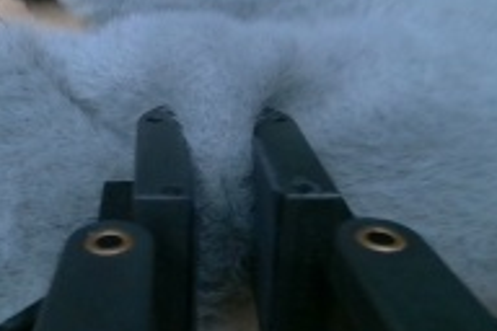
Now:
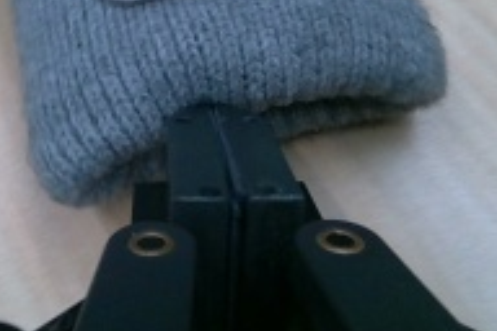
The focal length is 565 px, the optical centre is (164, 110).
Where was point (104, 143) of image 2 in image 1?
moved
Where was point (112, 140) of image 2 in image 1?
moved
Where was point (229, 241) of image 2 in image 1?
on the gripper
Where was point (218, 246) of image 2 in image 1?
on the gripper
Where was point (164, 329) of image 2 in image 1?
on the gripper
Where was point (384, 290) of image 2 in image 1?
on the gripper
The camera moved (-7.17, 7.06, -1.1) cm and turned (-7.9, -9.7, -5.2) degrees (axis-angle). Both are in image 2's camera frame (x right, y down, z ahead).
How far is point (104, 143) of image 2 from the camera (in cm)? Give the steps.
Match in image 1: it moved, so can't triangulate
Depth ≈ 9.4 cm
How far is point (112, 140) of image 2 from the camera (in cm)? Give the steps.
Match in image 1: it moved, so can't triangulate
Depth ≈ 9.3 cm
